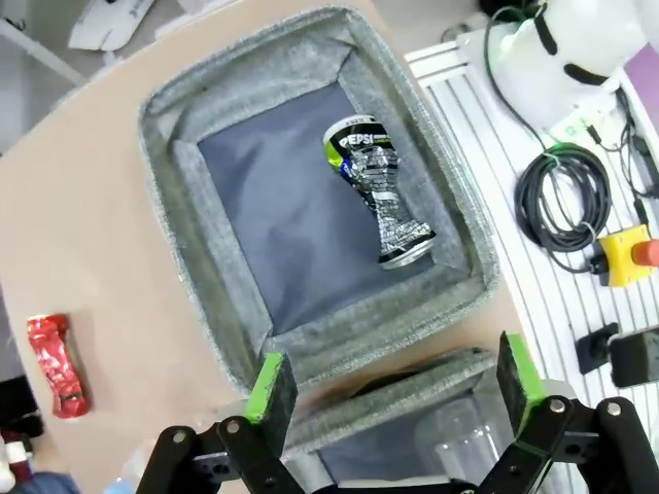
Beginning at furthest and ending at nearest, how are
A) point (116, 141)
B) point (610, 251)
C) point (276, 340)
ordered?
point (610, 251) > point (116, 141) > point (276, 340)

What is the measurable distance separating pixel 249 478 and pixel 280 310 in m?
0.264

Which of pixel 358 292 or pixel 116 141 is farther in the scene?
pixel 116 141

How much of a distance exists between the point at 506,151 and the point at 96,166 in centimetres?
53.5

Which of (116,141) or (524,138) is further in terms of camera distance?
(524,138)

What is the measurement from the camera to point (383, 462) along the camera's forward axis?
1.073ft

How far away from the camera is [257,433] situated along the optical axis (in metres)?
0.098

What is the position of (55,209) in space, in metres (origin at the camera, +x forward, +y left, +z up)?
(0.376, 0.344, 0.054)

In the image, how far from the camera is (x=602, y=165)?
43.1 centimetres

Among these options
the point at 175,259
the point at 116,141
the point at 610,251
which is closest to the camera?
the point at 175,259

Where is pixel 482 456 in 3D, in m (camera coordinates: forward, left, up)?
(0.268, -0.131, -0.175)

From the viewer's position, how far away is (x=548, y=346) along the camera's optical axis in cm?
45.6

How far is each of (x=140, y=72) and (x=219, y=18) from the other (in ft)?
0.381

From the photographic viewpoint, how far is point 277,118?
0.350m

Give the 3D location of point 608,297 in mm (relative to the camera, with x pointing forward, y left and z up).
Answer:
(450, -421, -69)

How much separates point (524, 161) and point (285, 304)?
1.260 ft

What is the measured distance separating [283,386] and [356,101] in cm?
29.8

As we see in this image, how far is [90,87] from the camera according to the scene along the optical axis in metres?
0.382

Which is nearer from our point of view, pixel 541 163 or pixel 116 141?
pixel 116 141

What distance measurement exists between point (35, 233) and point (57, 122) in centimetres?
15.0

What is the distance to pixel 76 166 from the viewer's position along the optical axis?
377mm

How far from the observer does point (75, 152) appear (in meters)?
0.378

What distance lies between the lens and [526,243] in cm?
46.7
